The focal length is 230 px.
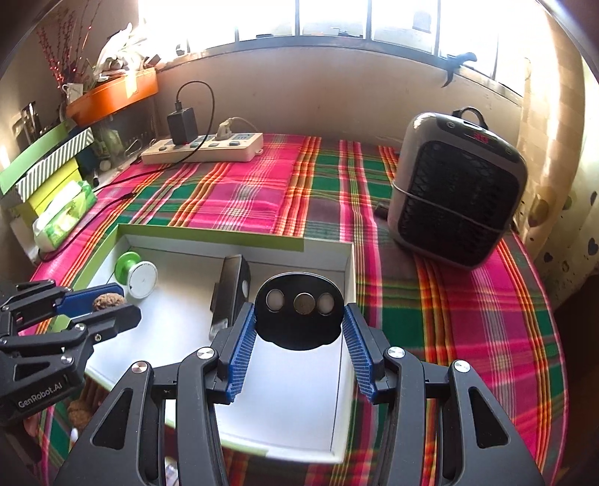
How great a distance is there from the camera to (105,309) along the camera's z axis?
0.103 meters

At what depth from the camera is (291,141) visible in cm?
40.1

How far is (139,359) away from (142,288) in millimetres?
62

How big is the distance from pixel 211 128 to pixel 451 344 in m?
0.599

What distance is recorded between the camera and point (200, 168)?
1.094 ft

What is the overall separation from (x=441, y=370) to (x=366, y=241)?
16.3 cm

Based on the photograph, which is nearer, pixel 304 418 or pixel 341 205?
pixel 304 418

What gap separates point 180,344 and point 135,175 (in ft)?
1.205

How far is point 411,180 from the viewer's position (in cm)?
16.2

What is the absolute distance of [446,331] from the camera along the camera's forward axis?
0.151 meters

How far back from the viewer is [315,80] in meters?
0.363

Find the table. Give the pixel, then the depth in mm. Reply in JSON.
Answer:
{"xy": [487, 318], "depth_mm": 154}

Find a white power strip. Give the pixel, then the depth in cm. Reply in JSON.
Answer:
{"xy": [204, 148], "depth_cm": 33.8}

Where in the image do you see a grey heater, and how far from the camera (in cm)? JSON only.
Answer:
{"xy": [457, 191], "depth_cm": 14.3}

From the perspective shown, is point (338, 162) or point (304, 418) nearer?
point (304, 418)

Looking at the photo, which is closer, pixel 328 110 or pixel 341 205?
pixel 341 205

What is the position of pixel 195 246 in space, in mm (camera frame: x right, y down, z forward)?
(-93, -4, 195)

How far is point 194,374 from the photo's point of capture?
0.064m

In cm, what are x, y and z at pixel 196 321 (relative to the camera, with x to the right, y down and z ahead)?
(-7.8, 5.5, 16.0)

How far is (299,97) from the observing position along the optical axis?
396 millimetres
